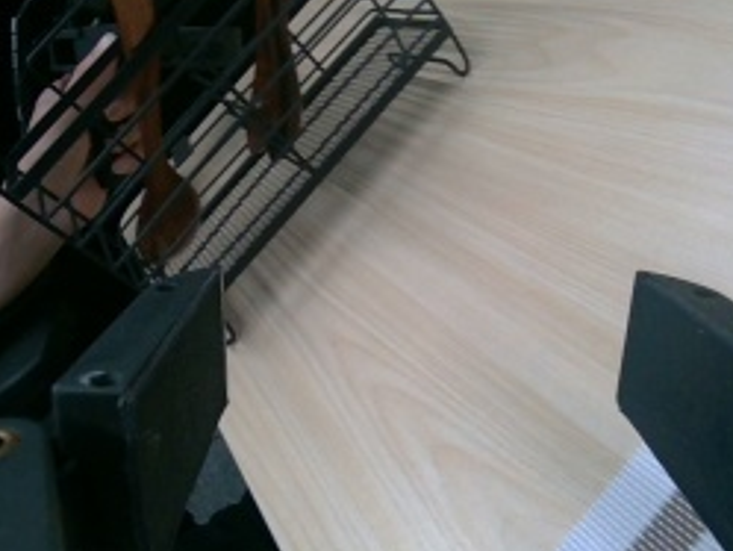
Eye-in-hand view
### Give me the depth of the spot at pixel (604, 122).
[a] 26 cm
[b] 44 cm
a

### Check: the spot at pixel (260, 299) nearer than 80 cm to camera?
[a] Yes
[b] No
a

### From the camera's point of view, which is nearer: the spot at pixel (487, 360) or the spot at pixel (316, 237)?
[a] the spot at pixel (487, 360)
[b] the spot at pixel (316, 237)
a

